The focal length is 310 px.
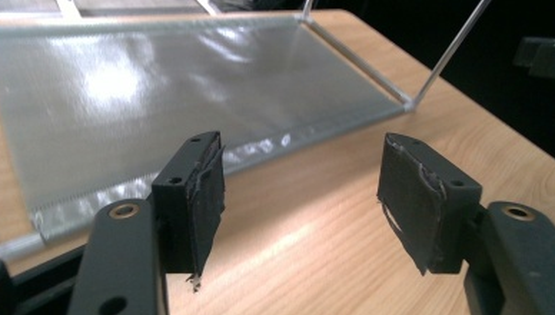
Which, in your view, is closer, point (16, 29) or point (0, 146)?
point (0, 146)

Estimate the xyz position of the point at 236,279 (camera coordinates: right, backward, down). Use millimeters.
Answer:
(-29, -219, 87)

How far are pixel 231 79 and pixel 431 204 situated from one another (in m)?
0.329

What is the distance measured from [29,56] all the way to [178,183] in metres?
0.343

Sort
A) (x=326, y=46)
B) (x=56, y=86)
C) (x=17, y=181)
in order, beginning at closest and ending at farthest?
(x=17, y=181), (x=56, y=86), (x=326, y=46)

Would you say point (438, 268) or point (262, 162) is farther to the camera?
point (262, 162)

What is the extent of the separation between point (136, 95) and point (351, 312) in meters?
0.279

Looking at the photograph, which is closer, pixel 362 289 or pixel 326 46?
pixel 362 289

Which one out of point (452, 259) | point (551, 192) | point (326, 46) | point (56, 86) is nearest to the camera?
point (452, 259)

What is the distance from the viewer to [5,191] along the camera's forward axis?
0.215 metres

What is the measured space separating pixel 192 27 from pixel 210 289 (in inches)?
14.15

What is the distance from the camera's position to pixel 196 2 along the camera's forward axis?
1.920m

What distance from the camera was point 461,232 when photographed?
0.077m

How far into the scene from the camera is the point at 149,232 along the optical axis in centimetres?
6.6

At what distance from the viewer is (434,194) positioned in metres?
0.080

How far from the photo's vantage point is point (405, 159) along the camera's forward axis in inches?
3.70

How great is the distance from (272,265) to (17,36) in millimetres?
351

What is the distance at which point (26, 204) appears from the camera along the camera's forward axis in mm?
214

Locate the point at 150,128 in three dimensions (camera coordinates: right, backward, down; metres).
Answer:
(-0.118, -0.290, -0.027)

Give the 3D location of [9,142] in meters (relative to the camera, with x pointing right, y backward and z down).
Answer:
(-0.208, -0.241, -0.012)

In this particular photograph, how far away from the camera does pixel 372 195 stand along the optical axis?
309 mm

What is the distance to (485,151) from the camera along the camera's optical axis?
42.8cm

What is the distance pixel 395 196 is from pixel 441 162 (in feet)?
0.065
